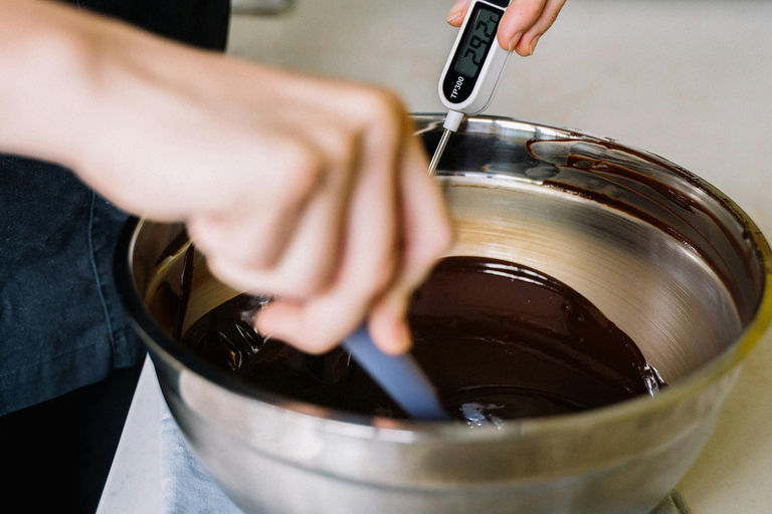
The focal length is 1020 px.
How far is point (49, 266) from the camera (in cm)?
51.6
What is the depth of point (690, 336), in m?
0.407
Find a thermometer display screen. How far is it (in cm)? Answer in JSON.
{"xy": [477, 41], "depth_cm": 47.6}
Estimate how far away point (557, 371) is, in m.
0.421
